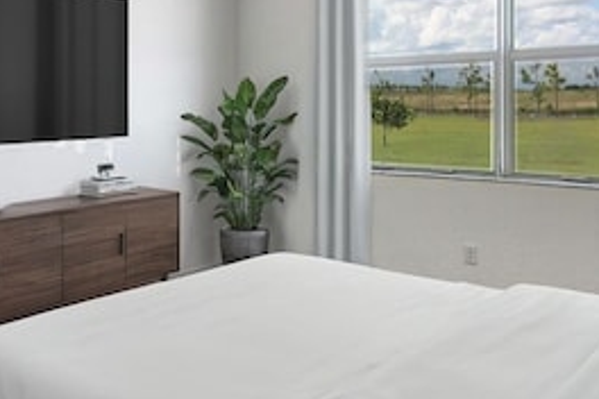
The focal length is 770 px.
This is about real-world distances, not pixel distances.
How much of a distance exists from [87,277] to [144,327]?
76.4 inches

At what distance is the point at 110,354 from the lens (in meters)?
2.02

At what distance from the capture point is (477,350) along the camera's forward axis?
205 centimetres

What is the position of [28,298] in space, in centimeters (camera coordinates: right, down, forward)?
(-135, 49, 381)

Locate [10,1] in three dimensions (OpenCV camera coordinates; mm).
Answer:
(-1567, -1077, 4069)

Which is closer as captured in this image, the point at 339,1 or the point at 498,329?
the point at 498,329

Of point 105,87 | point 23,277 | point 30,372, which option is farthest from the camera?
point 105,87

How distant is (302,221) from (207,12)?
5.19ft

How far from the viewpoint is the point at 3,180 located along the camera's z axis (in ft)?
13.6

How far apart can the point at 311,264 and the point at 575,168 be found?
6.01 feet

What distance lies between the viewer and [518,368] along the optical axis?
1.92 m

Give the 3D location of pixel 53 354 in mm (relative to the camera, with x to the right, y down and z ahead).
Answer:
(-645, 404, 2010)

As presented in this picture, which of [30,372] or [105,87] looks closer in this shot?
[30,372]

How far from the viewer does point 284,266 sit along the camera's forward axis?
301 cm

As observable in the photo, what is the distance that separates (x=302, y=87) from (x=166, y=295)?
2.75 metres

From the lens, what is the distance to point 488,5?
14.3ft

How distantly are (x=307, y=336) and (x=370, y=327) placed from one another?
0.21 meters

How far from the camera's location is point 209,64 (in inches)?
208

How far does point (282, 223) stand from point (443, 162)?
1.25 meters

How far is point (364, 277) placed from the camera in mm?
2858

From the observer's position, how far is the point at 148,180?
494cm

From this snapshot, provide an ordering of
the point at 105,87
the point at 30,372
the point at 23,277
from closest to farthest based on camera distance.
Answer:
1. the point at 30,372
2. the point at 23,277
3. the point at 105,87
